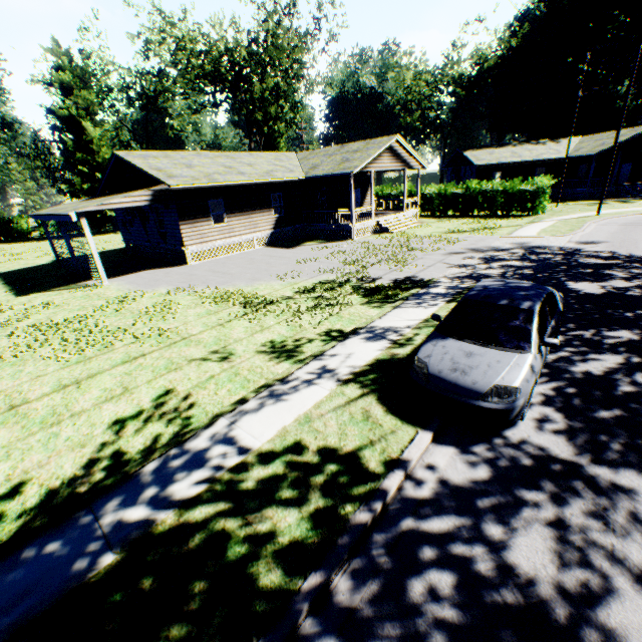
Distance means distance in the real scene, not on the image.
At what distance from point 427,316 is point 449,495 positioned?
19.4 feet

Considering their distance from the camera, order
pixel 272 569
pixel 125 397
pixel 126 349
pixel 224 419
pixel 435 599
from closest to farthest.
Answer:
pixel 435 599 → pixel 272 569 → pixel 224 419 → pixel 125 397 → pixel 126 349

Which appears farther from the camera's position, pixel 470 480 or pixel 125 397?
pixel 125 397

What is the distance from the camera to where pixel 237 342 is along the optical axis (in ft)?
30.0

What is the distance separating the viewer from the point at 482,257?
1569 centimetres

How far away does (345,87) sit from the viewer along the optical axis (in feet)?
213

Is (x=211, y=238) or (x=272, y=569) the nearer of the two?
(x=272, y=569)

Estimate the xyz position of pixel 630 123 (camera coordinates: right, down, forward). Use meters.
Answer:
(46.21, -29.44, 47.94)

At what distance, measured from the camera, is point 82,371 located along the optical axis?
8.30 m

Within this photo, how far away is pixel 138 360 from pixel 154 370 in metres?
0.94

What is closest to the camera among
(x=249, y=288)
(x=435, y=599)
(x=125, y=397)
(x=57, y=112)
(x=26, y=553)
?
(x=435, y=599)

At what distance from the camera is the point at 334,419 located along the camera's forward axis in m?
5.70

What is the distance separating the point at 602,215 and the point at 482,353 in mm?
27282

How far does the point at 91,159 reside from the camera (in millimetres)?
39000

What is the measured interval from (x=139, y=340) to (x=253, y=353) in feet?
13.1

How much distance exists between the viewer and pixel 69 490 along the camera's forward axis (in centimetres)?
489

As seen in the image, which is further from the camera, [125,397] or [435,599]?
[125,397]

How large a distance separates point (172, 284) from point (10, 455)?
11.0 m

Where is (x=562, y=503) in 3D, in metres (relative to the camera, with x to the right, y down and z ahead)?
(3.08, 2.32, 4.09)

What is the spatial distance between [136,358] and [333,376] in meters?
5.56

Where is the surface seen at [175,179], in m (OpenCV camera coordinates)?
(-7.94, -7.72, 17.47)

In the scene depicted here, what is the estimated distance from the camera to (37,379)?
8.09m

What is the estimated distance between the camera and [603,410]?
218 inches
